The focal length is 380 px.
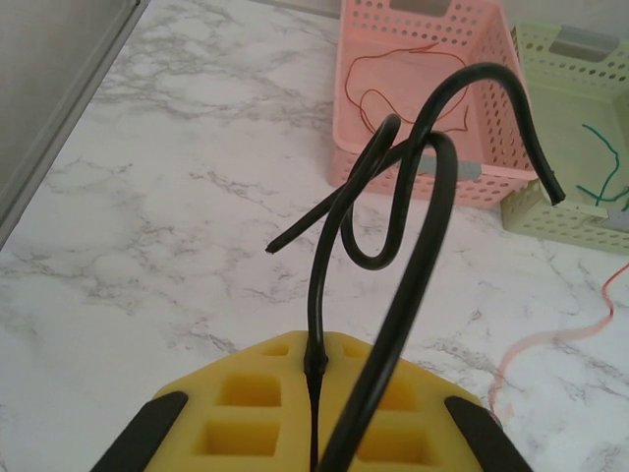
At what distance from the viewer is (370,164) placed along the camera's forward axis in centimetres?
7.9

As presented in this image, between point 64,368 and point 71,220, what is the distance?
142 mm

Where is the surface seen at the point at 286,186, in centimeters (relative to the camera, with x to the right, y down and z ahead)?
(-2.9, -5.4, 42.6)

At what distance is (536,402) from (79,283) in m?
0.437

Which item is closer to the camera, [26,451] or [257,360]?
[257,360]

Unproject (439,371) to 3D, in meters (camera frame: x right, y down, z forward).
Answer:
(0.118, 0.126, 0.354)

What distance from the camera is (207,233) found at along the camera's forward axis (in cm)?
38.8

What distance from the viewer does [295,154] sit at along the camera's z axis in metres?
0.447

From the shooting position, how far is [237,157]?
436 mm

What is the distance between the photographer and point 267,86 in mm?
493

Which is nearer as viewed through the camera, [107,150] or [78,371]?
[78,371]

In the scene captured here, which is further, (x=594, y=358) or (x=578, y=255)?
(x=578, y=255)

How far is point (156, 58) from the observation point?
491 mm

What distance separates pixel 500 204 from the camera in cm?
44.8

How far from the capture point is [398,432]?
59 millimetres

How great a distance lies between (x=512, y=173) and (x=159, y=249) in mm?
349

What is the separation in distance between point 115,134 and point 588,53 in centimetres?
61.5

